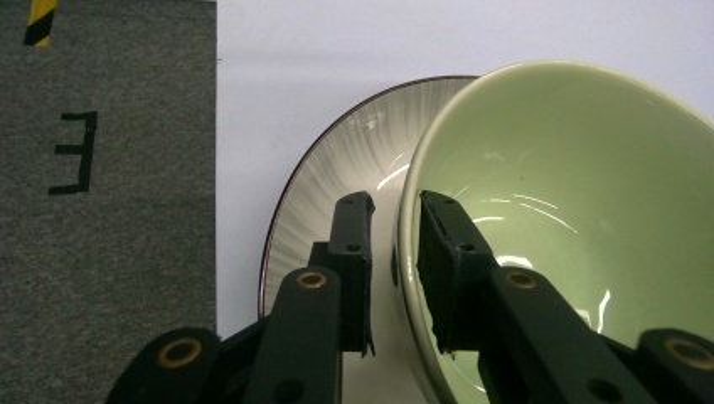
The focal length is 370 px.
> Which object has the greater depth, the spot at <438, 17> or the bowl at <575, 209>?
the spot at <438, 17>
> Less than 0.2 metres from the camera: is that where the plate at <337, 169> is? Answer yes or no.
yes
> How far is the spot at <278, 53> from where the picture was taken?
about 0.176 metres
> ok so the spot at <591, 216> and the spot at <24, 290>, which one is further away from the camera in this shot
the spot at <24, 290>
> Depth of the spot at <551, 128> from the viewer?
about 0.127 metres
